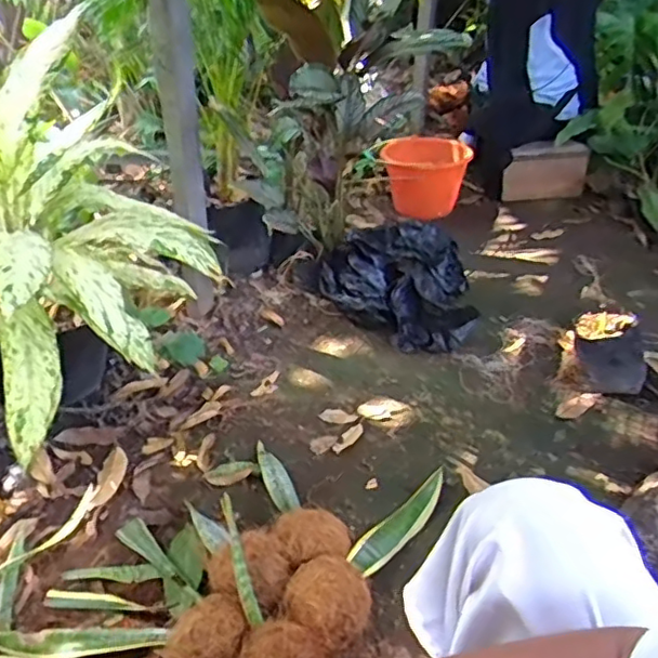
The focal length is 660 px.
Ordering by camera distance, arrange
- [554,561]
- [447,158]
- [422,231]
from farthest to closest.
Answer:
[447,158]
[422,231]
[554,561]

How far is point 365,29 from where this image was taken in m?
1.351

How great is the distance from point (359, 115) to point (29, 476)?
1005mm

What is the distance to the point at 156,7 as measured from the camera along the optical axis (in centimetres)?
112.8

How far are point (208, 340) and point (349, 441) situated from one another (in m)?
0.443

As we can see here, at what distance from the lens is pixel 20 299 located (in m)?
0.810

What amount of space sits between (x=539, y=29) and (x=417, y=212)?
0.585m

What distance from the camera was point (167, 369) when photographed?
1384 millimetres

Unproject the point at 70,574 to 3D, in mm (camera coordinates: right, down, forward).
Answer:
(-404, 384, 1027)

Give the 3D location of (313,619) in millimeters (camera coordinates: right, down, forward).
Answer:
(-20, 378, 855)

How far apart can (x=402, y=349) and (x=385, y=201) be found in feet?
2.397

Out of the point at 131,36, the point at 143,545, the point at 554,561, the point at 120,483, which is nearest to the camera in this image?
the point at 554,561

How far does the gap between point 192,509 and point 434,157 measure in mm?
1275

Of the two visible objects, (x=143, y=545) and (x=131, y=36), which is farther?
(x=131, y=36)

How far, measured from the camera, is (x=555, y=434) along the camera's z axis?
118.2cm

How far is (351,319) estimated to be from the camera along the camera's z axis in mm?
1533

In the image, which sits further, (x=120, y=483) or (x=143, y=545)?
(x=120, y=483)

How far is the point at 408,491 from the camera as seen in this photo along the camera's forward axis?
1122mm

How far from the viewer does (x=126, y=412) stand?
50.82 inches

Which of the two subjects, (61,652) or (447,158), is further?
(447,158)

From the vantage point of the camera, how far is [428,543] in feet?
3.426

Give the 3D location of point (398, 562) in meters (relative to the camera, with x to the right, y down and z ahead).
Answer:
(0.107, 0.358, 1.008)

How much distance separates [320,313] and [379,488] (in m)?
0.558
